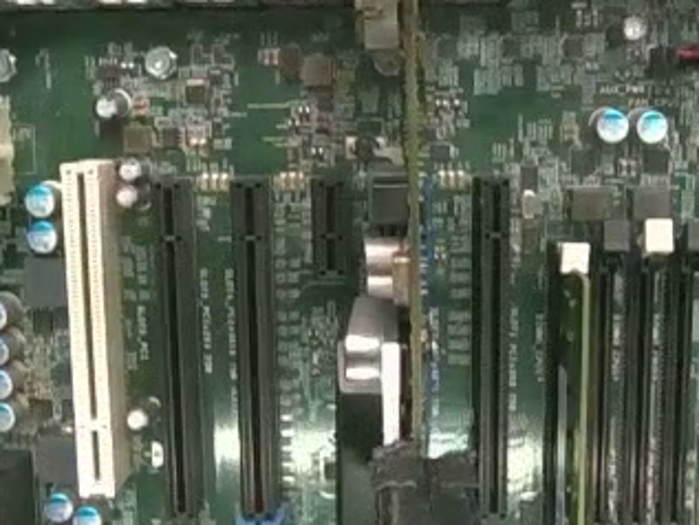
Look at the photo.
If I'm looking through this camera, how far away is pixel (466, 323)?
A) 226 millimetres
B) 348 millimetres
A)
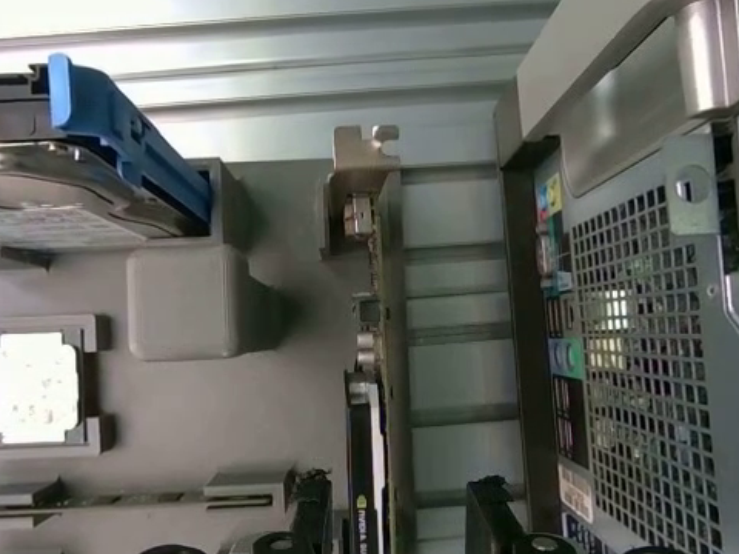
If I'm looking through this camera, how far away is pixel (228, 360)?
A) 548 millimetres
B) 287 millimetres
B)
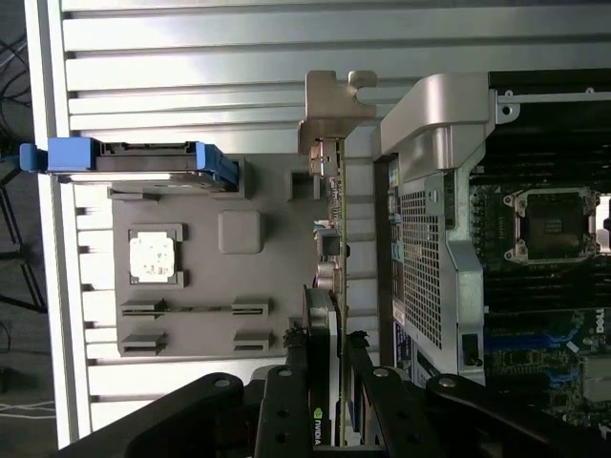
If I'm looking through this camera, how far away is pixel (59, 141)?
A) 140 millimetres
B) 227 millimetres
B)
